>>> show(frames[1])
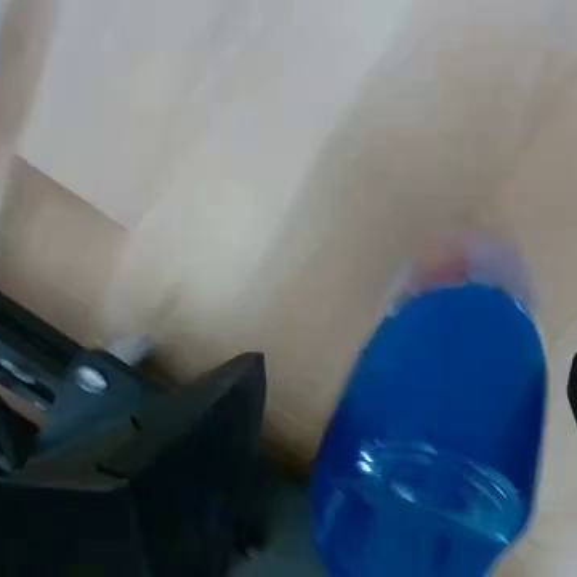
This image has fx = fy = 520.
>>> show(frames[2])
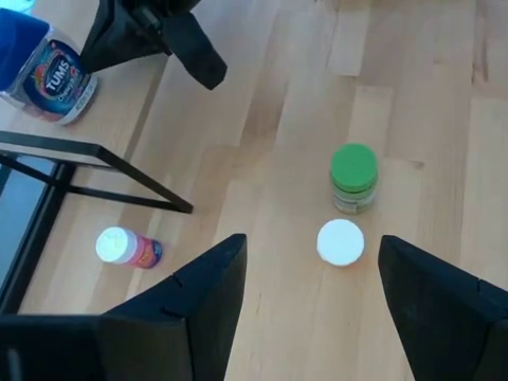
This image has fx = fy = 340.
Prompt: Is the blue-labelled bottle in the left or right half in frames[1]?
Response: Right.

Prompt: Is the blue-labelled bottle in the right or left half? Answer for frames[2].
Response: Left.

